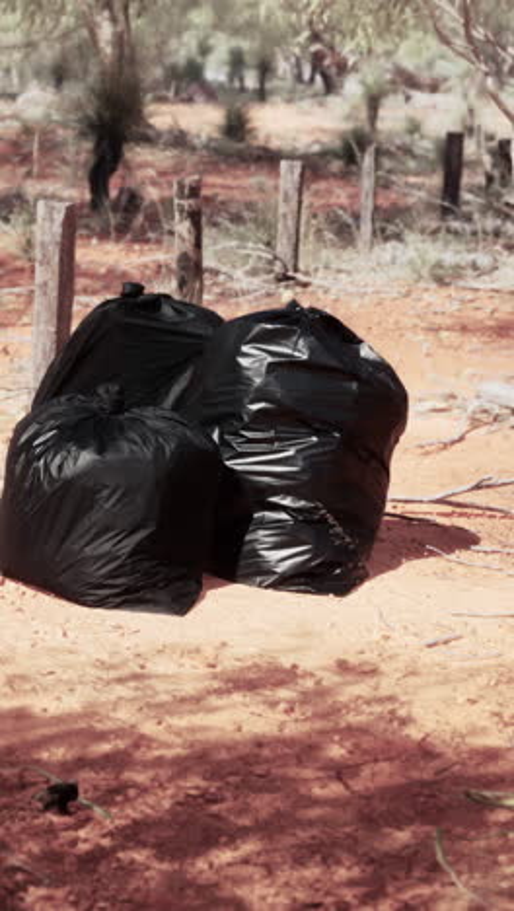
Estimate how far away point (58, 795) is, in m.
3.19
